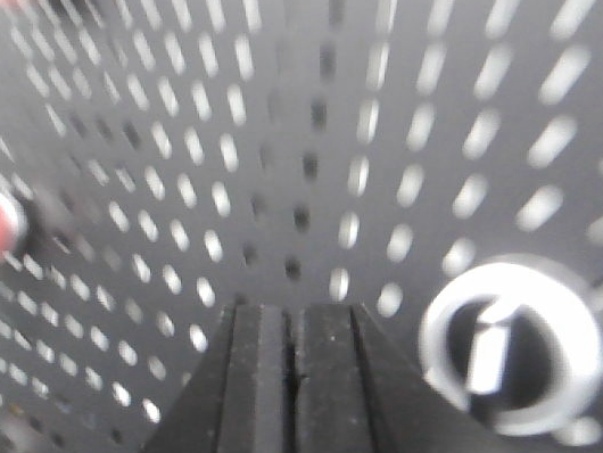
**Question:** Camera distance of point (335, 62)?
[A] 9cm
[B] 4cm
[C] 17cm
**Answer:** [C] 17cm

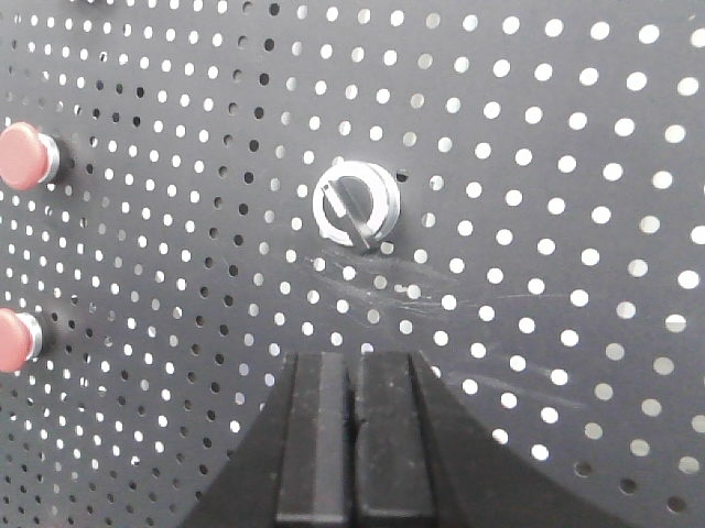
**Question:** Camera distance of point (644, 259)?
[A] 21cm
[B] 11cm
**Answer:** [A] 21cm

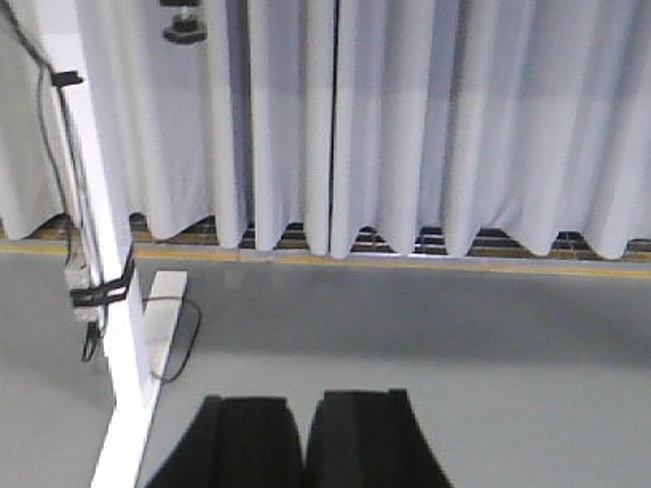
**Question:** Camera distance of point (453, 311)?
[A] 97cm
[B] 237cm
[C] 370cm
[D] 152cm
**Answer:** [D] 152cm

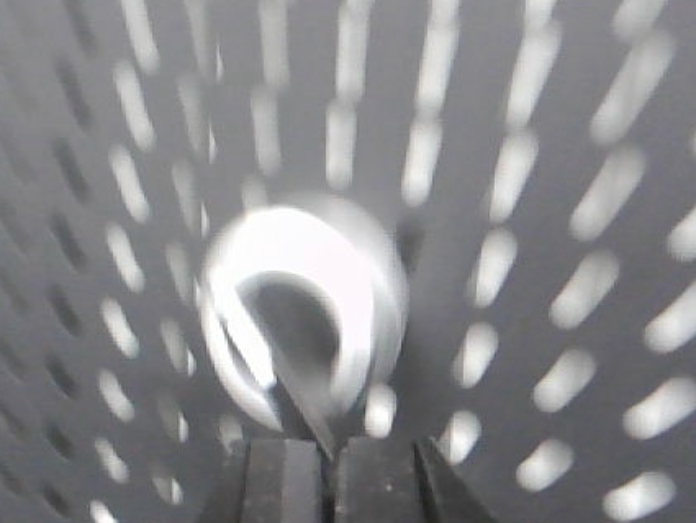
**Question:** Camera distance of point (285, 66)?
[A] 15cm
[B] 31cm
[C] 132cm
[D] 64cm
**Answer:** [A] 15cm

